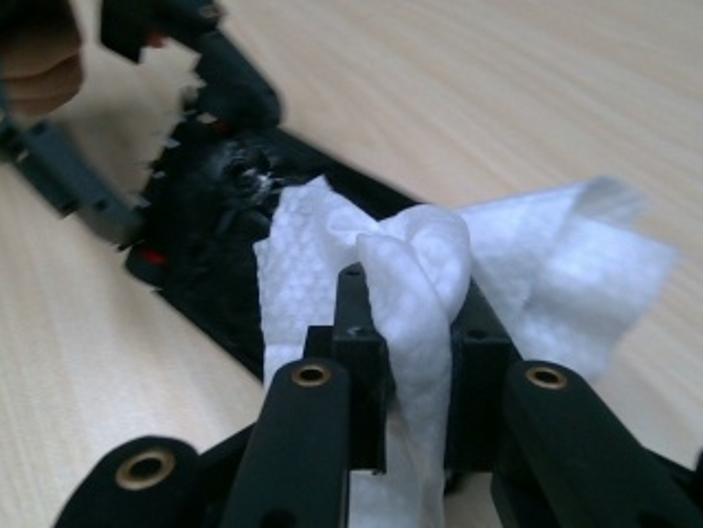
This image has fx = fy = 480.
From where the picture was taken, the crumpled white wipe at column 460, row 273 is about 8.0 centimeters away.
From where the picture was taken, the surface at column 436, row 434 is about 7.8 centimeters away.
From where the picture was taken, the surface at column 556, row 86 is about 24.4 centimeters away.
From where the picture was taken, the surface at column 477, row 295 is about 8.5 centimeters away.
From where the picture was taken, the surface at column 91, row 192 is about 14.1 centimeters away.
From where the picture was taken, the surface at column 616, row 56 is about 25.7 centimeters away.
